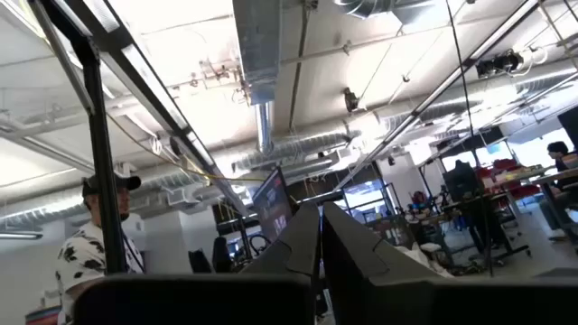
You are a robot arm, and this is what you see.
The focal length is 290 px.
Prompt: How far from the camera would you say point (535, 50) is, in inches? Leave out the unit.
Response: 145.1

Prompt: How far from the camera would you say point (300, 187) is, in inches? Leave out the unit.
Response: 200.4

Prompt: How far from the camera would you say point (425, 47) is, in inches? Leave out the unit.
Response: 134.2

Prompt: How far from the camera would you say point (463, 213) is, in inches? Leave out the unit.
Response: 159.6

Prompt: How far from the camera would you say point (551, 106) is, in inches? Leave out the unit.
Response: 170.8

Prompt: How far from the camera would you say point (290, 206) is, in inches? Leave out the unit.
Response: 48.3

